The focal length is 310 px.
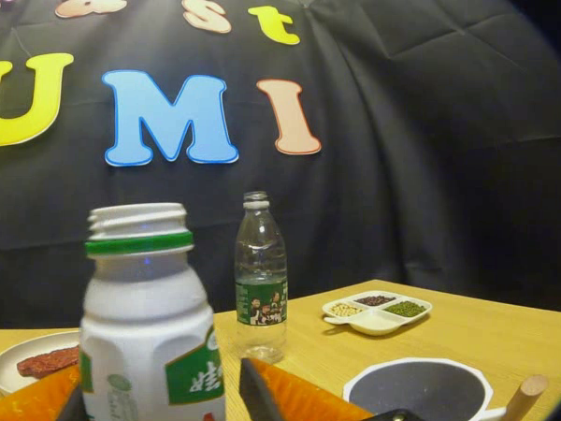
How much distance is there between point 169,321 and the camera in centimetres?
8.4

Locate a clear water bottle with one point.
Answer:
(260, 279)

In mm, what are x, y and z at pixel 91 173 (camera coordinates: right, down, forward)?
(-410, -106, 583)

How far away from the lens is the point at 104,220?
0.085 meters

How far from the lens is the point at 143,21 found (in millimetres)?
707

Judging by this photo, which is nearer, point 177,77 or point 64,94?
point 64,94

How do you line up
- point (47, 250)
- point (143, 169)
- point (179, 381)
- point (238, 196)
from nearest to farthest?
1. point (179, 381)
2. point (47, 250)
3. point (143, 169)
4. point (238, 196)

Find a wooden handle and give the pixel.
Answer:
[510,414]

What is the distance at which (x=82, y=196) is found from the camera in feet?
1.858

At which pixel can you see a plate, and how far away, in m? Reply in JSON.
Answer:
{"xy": [7, 372], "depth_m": 0.164}

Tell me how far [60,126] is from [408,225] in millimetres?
1031

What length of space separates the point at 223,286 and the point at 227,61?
752 millimetres

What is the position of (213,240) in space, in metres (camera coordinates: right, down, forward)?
(-0.160, 0.084, 0.725)

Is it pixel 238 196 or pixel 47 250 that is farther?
pixel 238 196

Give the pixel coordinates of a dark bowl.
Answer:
(423, 392)

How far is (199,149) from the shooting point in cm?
74.0

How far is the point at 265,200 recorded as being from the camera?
0.339 m

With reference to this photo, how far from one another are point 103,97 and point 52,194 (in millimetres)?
306

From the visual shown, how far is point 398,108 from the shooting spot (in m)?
0.960

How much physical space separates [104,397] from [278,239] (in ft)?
0.867

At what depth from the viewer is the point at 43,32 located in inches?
21.05
